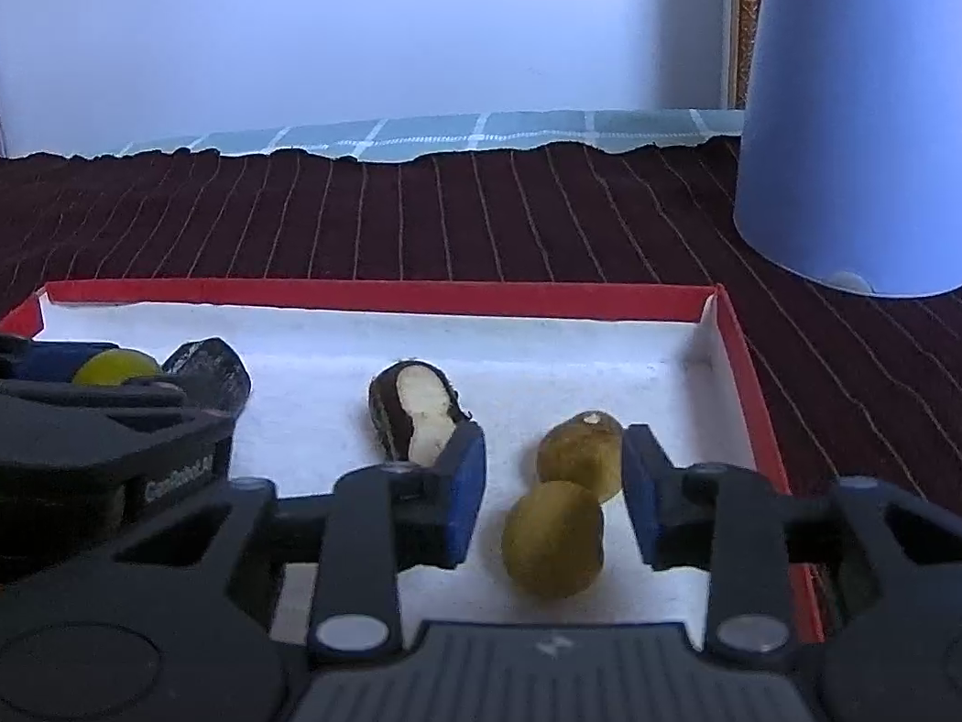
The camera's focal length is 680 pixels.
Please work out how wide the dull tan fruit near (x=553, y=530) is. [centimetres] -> roughly 2.5 cm
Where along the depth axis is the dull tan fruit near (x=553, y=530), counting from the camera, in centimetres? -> roughly 16.1 cm
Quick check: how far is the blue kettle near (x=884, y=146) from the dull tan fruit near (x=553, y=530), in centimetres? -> roughly 22.9 cm
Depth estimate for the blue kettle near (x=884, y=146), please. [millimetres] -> roughly 283 mm
